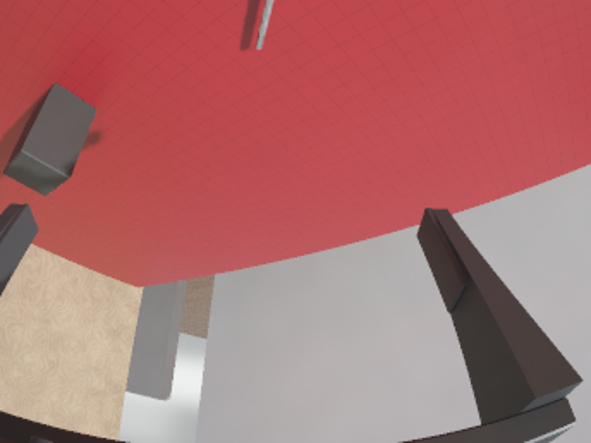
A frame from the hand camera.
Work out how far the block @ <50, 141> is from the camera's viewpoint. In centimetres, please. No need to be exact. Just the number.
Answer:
20
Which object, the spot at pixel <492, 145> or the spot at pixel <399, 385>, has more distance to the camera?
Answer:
spot at pixel <399, 385>
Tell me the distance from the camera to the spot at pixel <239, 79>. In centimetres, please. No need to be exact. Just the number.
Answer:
21
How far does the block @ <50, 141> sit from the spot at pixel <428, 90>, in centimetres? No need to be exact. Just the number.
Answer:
24
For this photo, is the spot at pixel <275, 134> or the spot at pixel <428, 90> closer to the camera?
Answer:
spot at pixel <428, 90>
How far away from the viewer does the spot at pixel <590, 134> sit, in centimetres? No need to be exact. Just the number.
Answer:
25
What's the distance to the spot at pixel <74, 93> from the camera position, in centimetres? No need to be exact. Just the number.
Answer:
22
